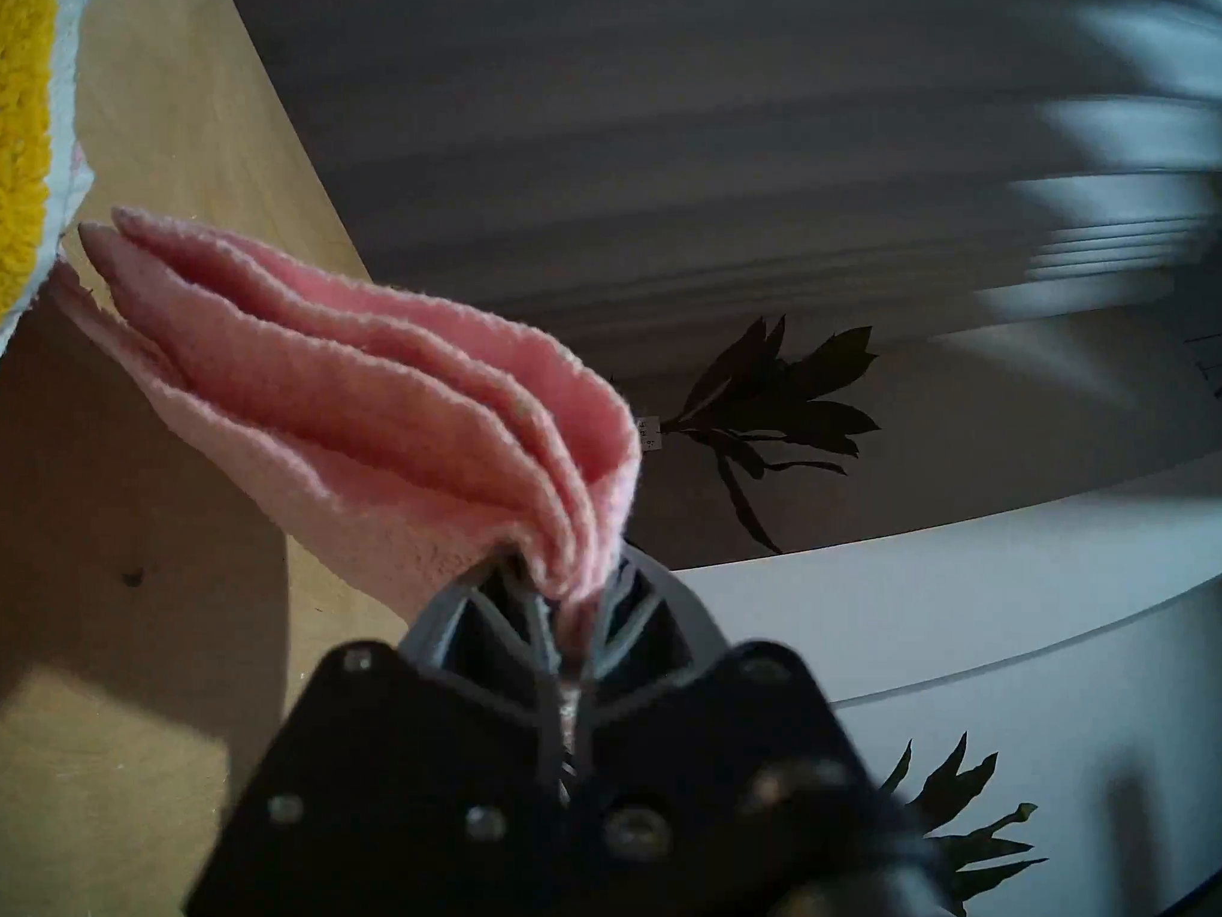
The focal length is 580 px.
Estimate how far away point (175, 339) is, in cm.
12.9
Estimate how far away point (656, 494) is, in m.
1.277
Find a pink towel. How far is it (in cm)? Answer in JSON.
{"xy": [411, 433], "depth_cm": 12.1}
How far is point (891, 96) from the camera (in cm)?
94.5
